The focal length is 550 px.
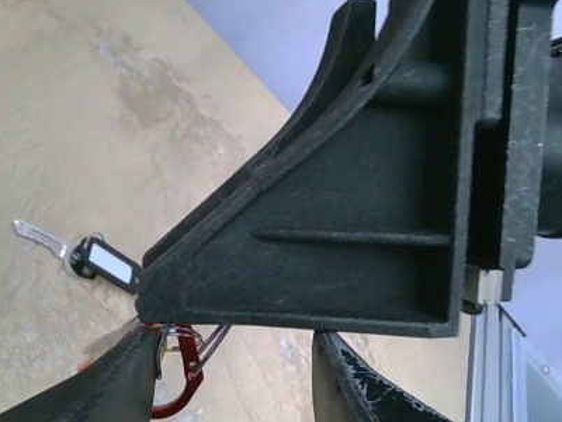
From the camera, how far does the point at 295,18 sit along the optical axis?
0.552 meters

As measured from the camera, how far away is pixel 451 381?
0.525m

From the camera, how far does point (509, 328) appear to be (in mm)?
665

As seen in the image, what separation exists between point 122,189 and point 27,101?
0.079m

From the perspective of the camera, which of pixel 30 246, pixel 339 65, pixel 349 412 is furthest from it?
pixel 30 246

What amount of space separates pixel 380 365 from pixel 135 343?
370 mm

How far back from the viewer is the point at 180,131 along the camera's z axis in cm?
43.4

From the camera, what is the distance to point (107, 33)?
432mm

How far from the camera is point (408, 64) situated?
135mm

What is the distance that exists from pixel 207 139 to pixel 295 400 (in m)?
0.217

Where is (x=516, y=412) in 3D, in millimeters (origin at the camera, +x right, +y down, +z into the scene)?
(248, 212, 567)

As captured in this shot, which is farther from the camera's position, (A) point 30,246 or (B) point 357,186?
(A) point 30,246

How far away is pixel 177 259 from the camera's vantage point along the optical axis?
5.26 inches

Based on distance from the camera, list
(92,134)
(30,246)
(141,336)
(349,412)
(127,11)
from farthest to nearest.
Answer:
1. (127,11)
2. (92,134)
3. (30,246)
4. (141,336)
5. (349,412)

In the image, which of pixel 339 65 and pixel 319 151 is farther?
pixel 339 65

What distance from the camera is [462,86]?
13.1cm

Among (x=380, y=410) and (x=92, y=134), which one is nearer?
(x=380, y=410)

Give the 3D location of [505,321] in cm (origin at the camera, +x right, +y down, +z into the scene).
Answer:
(27.3, 13.5, 66.6)

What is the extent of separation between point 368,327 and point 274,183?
0.043 meters

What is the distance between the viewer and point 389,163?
0.140 meters

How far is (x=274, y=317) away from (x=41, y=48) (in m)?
0.318

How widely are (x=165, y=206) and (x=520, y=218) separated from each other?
10.93 inches

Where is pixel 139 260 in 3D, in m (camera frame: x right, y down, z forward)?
(-0.089, 0.031, 0.340)
